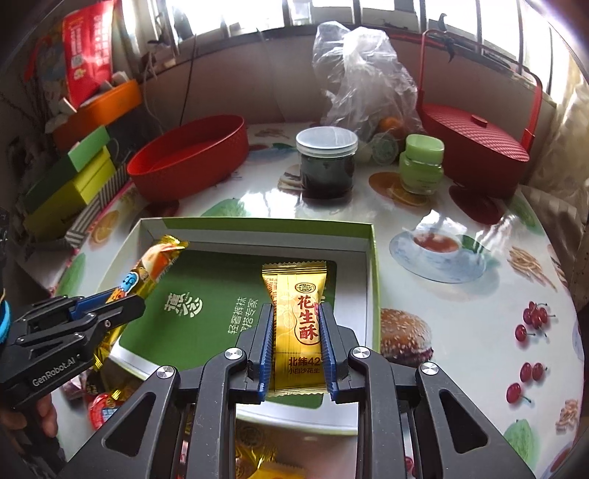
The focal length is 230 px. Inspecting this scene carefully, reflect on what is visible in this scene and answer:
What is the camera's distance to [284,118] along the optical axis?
0.442 m

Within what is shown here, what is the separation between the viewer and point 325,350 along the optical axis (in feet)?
0.277

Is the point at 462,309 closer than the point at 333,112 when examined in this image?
Yes

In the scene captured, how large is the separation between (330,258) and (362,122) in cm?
20.4

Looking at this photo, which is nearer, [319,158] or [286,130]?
[319,158]

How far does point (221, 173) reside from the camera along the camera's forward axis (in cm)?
29.6

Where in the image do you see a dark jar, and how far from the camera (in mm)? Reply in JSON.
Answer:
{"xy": [326, 164], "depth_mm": 227}

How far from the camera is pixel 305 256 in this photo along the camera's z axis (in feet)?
0.651

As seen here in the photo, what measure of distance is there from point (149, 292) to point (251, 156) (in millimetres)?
267

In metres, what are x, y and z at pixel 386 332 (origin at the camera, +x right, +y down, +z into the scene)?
(0.068, 0.060, 0.149)

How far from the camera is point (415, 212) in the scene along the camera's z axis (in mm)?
224

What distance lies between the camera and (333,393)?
0.206 ft

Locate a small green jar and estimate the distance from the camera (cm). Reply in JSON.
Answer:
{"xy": [422, 164], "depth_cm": 21.4}

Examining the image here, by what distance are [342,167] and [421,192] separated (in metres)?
0.103

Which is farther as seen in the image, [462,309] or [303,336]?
[462,309]

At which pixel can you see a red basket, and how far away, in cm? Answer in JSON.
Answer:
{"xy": [475, 144], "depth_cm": 19.9}

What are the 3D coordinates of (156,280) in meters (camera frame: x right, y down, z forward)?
(-0.115, 0.025, 0.163)

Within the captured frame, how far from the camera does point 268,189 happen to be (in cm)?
27.2

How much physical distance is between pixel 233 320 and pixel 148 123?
591 mm

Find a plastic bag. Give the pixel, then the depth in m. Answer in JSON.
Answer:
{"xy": [363, 81], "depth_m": 0.226}

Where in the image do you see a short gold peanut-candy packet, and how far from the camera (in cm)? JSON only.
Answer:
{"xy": [300, 313], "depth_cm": 11.3}

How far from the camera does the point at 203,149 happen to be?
38.2cm
